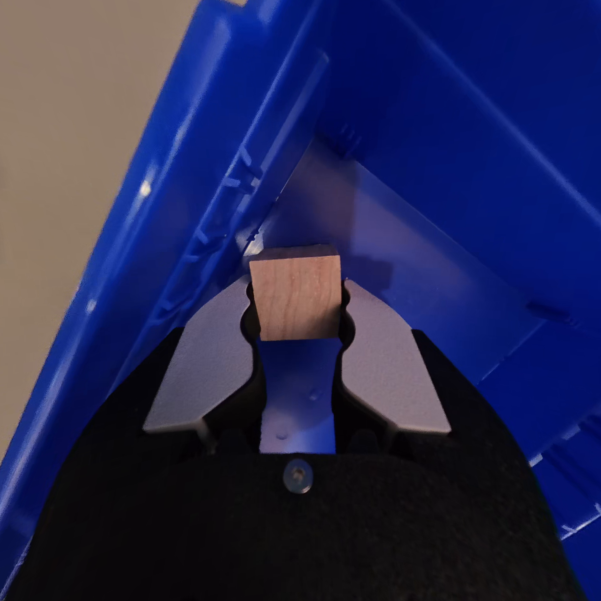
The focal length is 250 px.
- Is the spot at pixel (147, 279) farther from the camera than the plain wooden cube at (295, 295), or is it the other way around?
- the plain wooden cube at (295, 295)
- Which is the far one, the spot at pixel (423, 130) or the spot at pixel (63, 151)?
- the spot at pixel (63, 151)
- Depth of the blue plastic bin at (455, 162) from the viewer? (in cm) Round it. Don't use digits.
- eight centimetres
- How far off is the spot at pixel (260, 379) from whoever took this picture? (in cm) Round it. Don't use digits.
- eight centimetres
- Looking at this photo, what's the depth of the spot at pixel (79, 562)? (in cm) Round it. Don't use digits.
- four centimetres
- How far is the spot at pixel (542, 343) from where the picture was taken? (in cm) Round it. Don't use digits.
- sixteen centimetres
